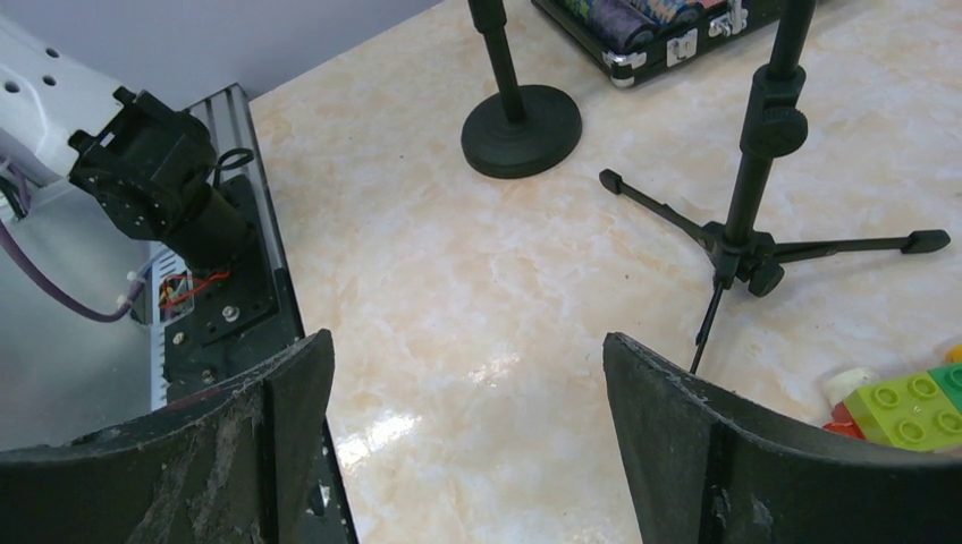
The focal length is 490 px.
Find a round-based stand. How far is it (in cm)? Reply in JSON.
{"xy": [512, 150], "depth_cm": 42.2}
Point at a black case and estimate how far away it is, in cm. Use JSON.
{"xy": [683, 42], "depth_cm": 41.7}
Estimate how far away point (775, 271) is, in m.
0.280
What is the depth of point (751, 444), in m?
0.070
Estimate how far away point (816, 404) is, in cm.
26.8
